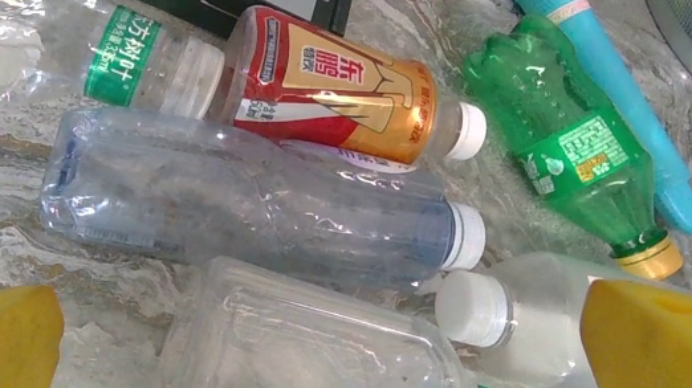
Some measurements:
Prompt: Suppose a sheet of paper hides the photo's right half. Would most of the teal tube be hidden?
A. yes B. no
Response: A. yes

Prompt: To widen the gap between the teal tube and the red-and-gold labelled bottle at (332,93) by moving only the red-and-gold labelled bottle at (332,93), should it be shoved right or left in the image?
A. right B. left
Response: B. left

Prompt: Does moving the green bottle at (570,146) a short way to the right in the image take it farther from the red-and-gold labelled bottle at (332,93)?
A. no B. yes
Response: B. yes

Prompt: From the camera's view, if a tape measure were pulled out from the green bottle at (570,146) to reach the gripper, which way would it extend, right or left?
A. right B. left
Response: B. left

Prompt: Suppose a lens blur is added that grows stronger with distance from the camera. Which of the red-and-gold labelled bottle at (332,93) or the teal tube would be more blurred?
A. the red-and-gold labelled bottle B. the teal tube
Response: B. the teal tube

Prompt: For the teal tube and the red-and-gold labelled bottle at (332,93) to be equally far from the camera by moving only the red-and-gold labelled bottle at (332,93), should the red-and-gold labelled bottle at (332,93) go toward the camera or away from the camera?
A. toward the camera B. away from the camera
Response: B. away from the camera

